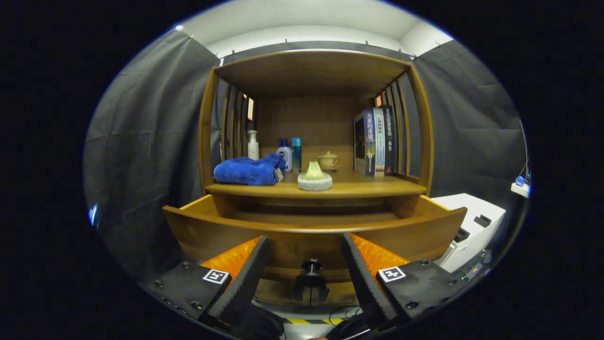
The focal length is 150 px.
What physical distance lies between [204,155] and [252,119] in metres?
0.374

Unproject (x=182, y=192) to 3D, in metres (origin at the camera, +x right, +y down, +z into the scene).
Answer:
(-0.864, 0.132, 0.811)

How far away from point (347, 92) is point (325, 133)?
23.1 centimetres

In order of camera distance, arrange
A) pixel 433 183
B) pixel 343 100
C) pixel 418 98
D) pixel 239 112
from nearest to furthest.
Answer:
1. pixel 418 98
2. pixel 239 112
3. pixel 343 100
4. pixel 433 183

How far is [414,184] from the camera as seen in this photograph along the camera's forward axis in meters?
0.331

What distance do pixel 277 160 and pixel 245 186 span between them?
0.461ft

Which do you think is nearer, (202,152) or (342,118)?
(202,152)

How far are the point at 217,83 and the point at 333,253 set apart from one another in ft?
1.746

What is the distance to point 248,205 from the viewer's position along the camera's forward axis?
0.512m

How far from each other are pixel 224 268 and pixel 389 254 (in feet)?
0.392

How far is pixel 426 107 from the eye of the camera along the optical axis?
245 mm

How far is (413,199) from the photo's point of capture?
0.317 m

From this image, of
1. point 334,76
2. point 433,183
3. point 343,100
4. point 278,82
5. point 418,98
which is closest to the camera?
point 418,98

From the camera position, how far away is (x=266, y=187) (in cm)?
35.4

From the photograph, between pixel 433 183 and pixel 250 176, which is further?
pixel 433 183

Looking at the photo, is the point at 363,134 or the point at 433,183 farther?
the point at 433,183

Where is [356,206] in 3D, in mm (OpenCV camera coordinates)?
(171, 117, 502)

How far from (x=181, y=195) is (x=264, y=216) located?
828 mm

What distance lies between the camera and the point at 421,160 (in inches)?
11.91

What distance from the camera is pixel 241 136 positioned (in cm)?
53.9

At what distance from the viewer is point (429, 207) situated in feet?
0.820

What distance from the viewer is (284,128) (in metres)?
0.650

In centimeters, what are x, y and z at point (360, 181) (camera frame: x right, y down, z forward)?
(14.7, 1.5, 40.7)
